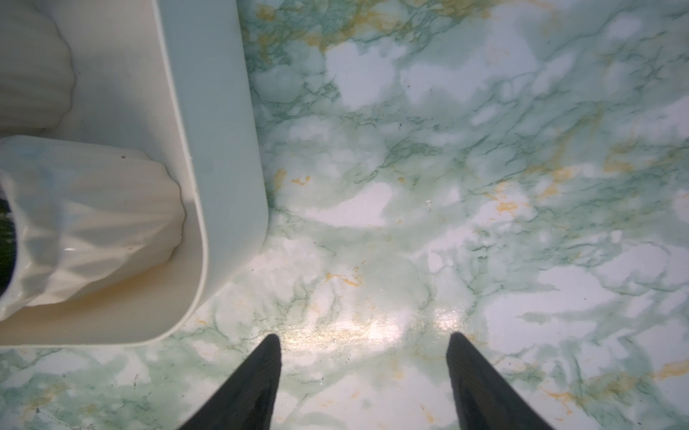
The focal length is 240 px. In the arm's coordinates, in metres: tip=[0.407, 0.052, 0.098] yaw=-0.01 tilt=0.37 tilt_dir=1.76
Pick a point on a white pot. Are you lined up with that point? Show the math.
White pot: pixel (94, 200)
Where the gripper would land: (367, 270)
Offset right in the image: about -0.141 m
Offset up in the image: about 0.052 m
Image right, in the arm's axes = (cos(yaw), sin(yaw)) = (cos(-0.01), sin(-0.01)) = (1.000, -0.010)
Image up, in the arm's axes = (-sin(yaw), cos(yaw)) = (0.010, 1.000)
Move = offset right * image right + offset up * image up = -0.141 * (1.000, -0.010) + 0.052 * (0.010, 1.000) = (-0.140, 0.053) m
Target = tip + move = (0.407, 0.052) + (-0.140, 0.053) = (0.267, 0.105) m
Length of the move = sqrt((-0.140)^2 + 0.053^2) = 0.150 m
Lined up (within 0.02 m)? 0.150 >= 0.02, so no
